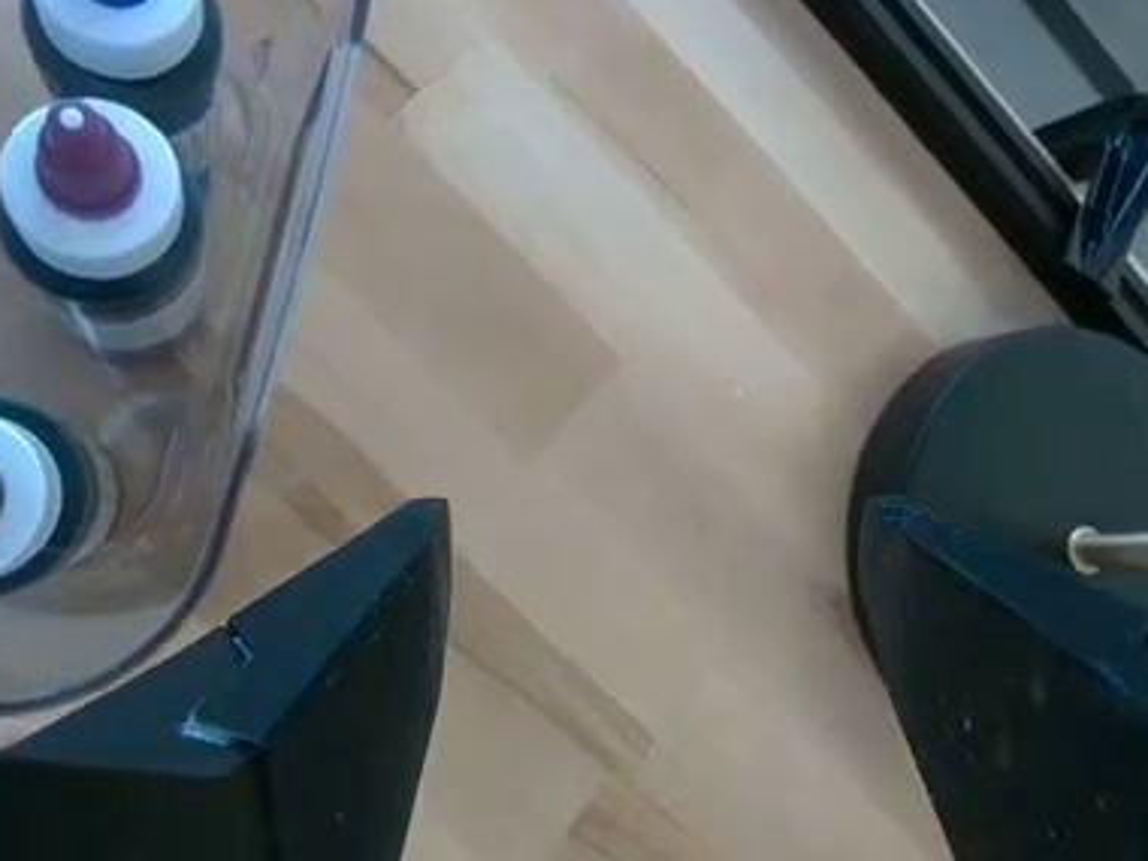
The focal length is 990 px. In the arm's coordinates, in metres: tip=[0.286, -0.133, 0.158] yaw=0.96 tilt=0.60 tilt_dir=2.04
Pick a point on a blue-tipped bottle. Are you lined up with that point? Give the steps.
Blue-tipped bottle: pixel (119, 1)
Where the gripper would land if lowered straight down: (434, 547)
Offset right in the picture ≈ -0.072 m
Offset up in the picture ≈ 0.089 m
Picture right, in the arm's axes = (cos(yaw), sin(yaw)) = (cos(0.96), sin(0.96)) = (0.574, 0.819)
Picture up, in the arm's axes = (-sin(yaw), cos(yaw)) = (-0.819, 0.574)
Move = offset right × picture right + offset up × picture up = -0.072 × (0.574, 0.819) + 0.089 × (-0.819, 0.574) = (-0.114, -0.008) m
New position = tip + move = (0.286, -0.133) + (-0.114, -0.008) = (0.172, -0.141) m
Distance to move = √((-0.114)² + (-0.008)²) = 0.114 m
Lined up (within 0.02 m)? 0.114 ≥ 0.02, so no
